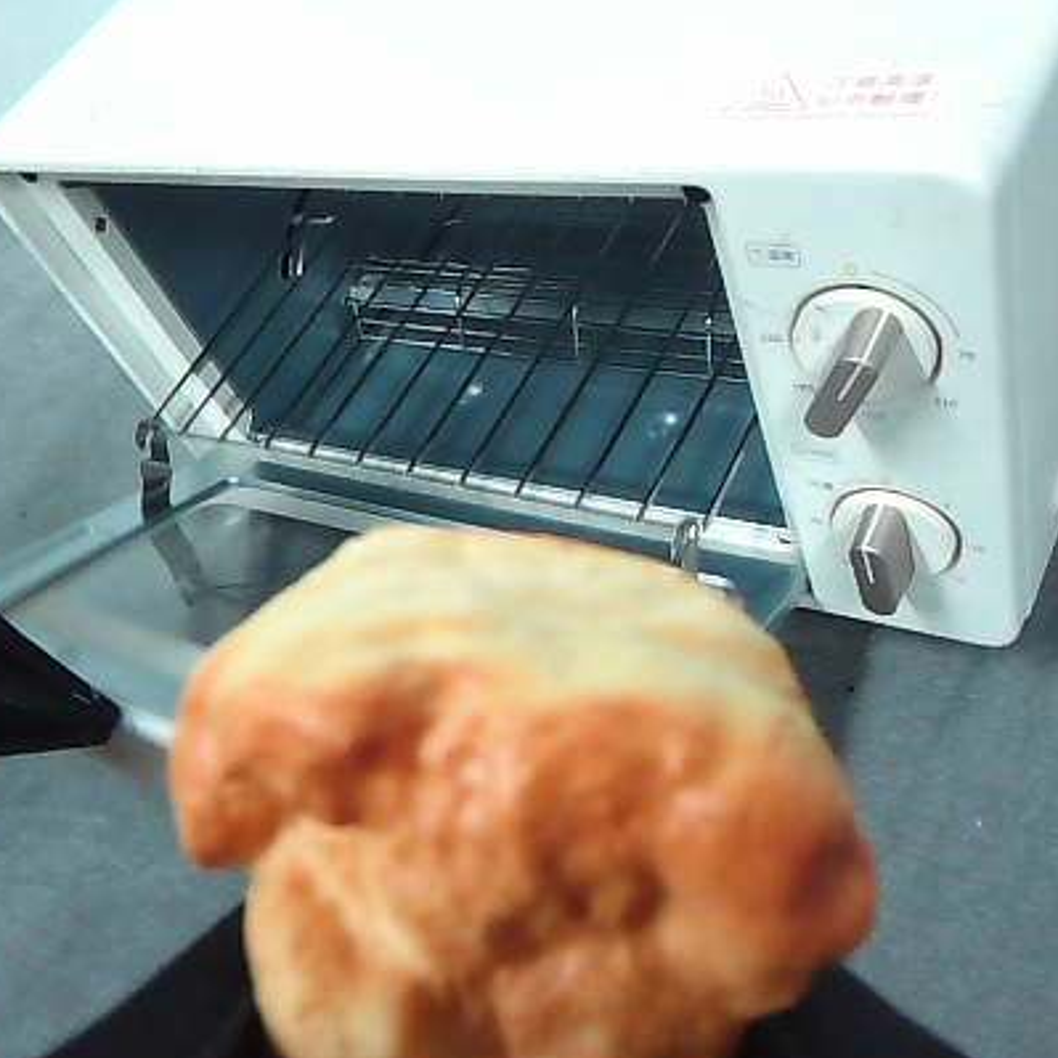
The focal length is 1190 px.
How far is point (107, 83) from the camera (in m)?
0.420
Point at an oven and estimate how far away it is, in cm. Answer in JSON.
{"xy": [947, 216], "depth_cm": 25.3}
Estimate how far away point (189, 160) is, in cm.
36.7
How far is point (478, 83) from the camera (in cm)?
33.2
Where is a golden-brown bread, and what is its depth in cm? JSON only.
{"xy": [526, 852], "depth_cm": 7.5}
